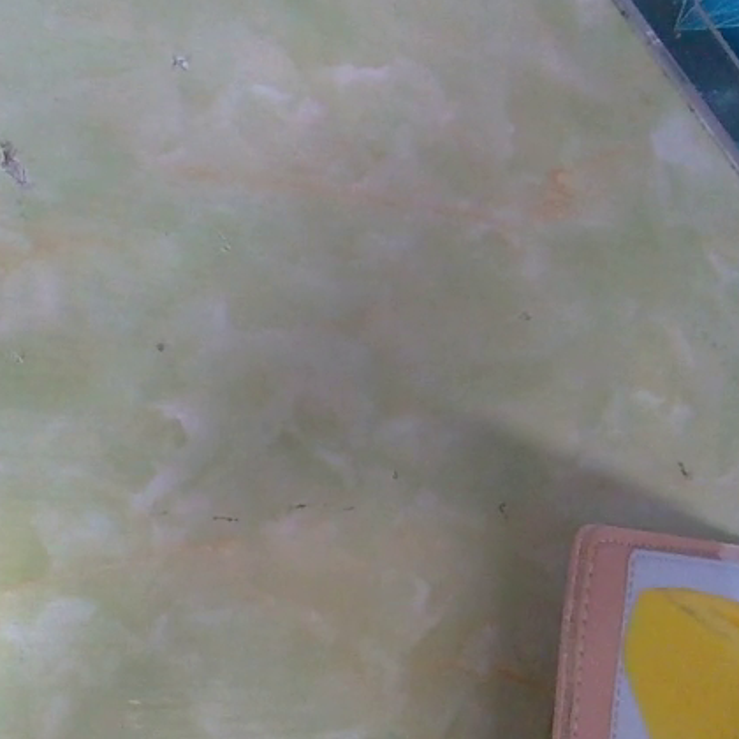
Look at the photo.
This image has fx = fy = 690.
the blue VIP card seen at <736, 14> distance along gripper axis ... 0.130 metres
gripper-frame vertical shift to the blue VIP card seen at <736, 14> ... Up by 0.065 metres
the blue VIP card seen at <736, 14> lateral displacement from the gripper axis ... Right by 0.115 metres
